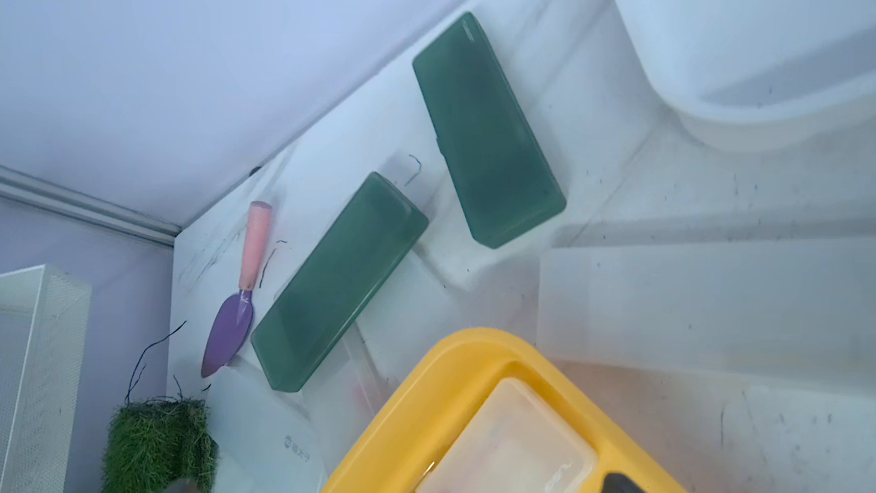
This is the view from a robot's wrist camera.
Please work out how wide the smooth green case seen at (507, 189) is. I need it in mm. Roughly is fine.
Answer: 69mm.
depth from camera for the smooth green case seen at (507, 189)
I need it in mm. Roughly is fine.
Answer: 313mm.
